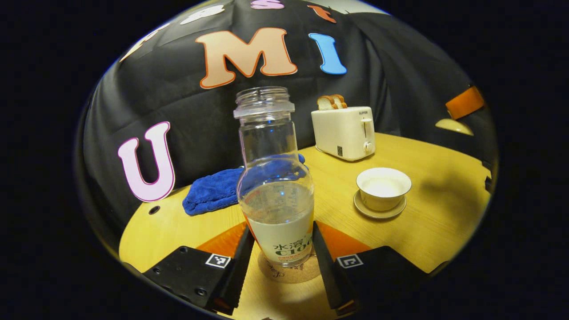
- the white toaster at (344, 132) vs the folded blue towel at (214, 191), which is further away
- the white toaster
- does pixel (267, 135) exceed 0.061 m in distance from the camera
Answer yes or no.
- yes
